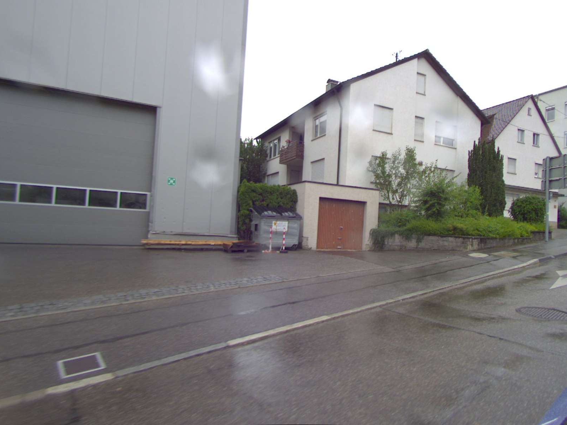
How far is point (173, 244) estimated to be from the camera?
41.6ft

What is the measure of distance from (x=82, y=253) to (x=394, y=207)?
13300 millimetres

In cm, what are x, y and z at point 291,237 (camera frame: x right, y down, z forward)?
(32, 93, 1350)

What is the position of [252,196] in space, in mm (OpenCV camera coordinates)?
(-1207, -627, 14151)

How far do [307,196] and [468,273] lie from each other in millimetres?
7159

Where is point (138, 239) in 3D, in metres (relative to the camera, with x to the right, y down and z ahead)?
(-5.30, 0.97, 13.22)

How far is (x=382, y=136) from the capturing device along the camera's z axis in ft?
62.2

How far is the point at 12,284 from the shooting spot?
6.42 metres

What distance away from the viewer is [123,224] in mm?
13053

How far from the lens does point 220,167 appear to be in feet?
45.8

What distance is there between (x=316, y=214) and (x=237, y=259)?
522cm

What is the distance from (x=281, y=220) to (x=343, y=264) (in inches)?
170

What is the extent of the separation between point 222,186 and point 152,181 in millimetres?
2536

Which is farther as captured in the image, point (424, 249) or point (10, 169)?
point (424, 249)

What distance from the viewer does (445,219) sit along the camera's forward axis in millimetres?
13730

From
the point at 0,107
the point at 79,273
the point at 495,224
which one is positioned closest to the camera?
the point at 79,273

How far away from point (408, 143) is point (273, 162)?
11.7 m

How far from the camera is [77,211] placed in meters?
12.5

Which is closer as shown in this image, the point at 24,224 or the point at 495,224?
the point at 24,224

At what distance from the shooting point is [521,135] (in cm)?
3066

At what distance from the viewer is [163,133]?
13.2 metres

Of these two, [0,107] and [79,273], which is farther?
[0,107]

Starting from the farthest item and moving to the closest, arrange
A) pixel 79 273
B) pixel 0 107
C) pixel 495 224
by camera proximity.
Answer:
1. pixel 495 224
2. pixel 0 107
3. pixel 79 273
